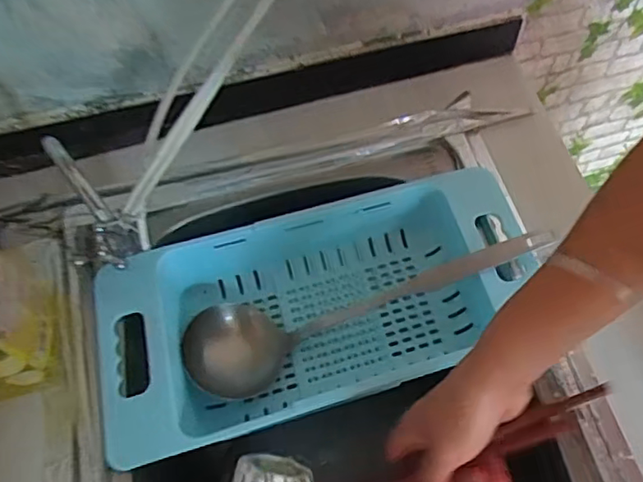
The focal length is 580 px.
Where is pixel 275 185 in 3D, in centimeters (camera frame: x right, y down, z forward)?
(-4.4, -5.6, 59.1)

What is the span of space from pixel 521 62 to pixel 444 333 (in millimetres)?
359

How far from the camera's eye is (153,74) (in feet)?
1.837

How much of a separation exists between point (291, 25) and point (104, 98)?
188mm

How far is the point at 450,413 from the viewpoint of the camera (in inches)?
15.00

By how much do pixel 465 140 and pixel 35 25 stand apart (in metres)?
0.398

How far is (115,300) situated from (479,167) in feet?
1.199

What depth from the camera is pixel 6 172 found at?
61.1 cm

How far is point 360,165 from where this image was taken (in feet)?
1.948

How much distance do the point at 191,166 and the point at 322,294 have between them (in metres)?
0.184

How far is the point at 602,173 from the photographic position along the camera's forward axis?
1027 mm

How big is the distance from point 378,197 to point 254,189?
12.5cm

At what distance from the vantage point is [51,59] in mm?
522

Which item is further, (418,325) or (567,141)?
(567,141)

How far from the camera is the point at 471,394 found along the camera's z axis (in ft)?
1.229

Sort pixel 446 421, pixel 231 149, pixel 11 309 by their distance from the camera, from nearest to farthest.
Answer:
pixel 446 421
pixel 11 309
pixel 231 149

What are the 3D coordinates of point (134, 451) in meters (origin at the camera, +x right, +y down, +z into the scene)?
(-0.143, 0.163, 0.476)

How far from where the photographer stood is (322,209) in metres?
0.565

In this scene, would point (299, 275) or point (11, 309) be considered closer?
point (11, 309)

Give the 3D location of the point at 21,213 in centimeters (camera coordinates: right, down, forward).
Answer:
(-28.0, -2.7, 58.7)

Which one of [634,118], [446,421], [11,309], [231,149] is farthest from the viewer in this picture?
[634,118]

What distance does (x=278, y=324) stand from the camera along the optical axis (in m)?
0.591
